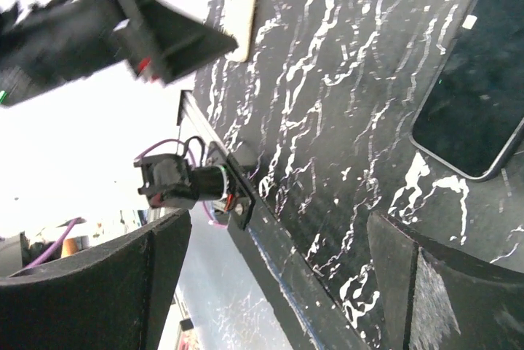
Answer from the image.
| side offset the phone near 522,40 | 0.151 m right |
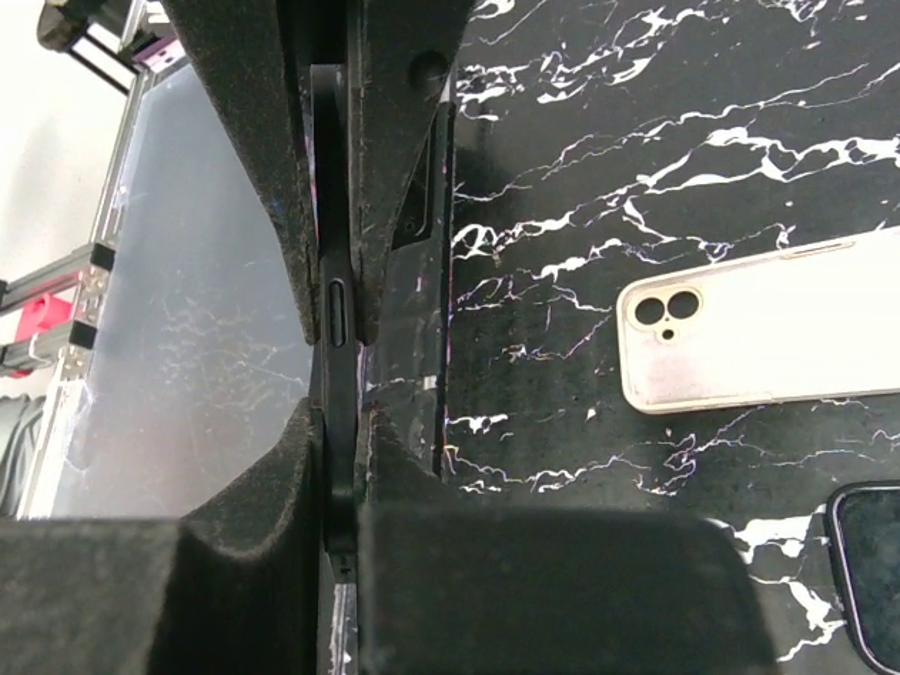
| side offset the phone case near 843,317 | 0.230 m right |
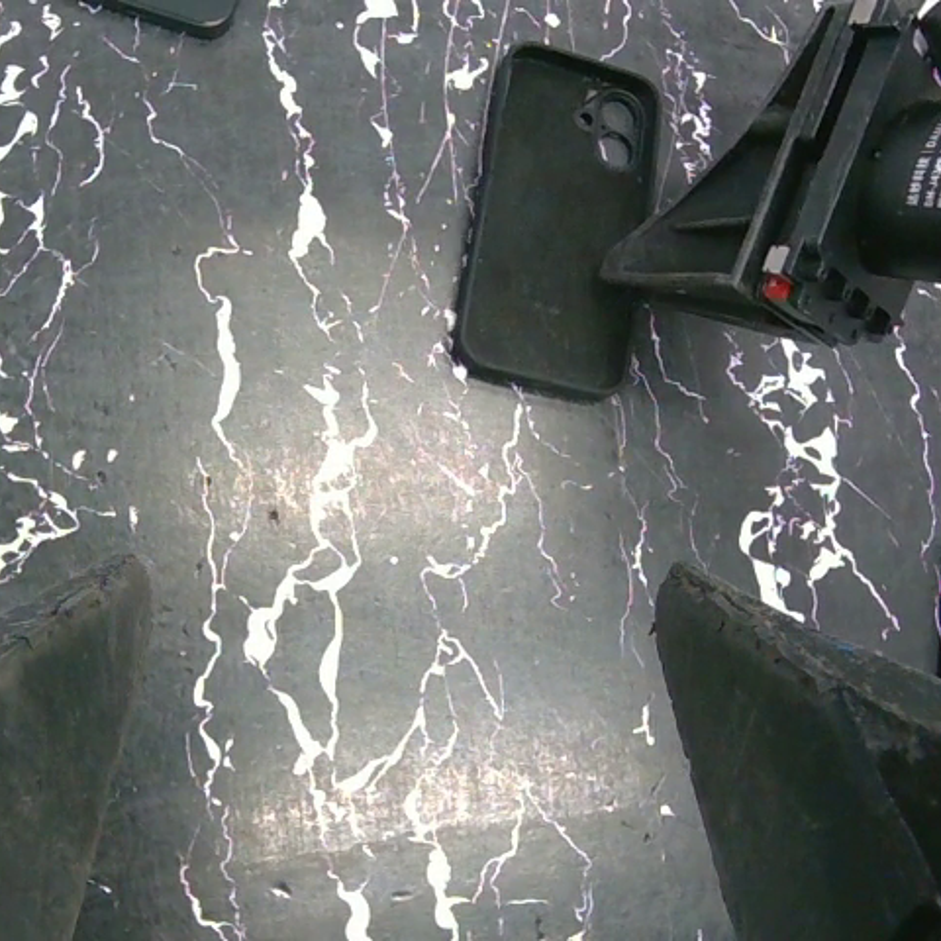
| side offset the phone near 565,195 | 0.068 m right |
